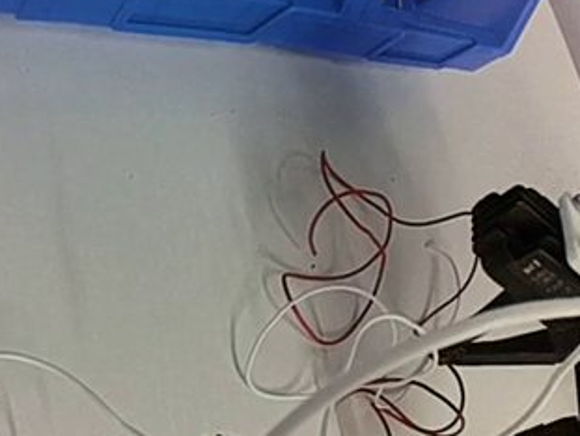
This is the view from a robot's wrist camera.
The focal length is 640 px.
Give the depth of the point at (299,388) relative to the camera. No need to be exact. 0.28 m
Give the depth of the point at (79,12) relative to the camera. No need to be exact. 0.22 m
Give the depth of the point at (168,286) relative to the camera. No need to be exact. 0.25 m
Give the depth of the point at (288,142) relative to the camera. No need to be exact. 0.32 m
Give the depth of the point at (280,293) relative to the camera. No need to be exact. 0.29 m
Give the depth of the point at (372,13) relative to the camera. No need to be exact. 0.29 m
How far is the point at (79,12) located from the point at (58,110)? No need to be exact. 0.04 m
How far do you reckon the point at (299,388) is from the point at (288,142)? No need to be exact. 0.12 m
